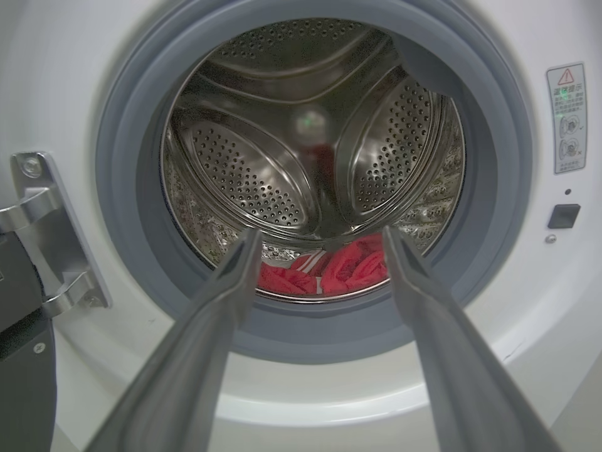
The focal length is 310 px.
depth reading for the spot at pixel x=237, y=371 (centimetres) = 34.8
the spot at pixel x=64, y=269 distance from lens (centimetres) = 27.4
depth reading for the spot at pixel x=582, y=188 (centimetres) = 22.9
